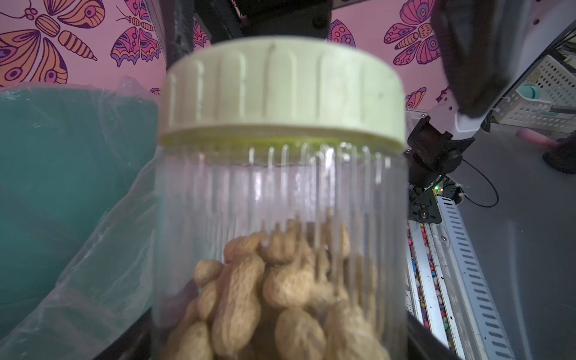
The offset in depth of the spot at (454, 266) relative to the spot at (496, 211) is -0.071 meters.
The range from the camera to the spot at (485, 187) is 0.473 meters.
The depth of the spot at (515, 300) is 0.333 meters.
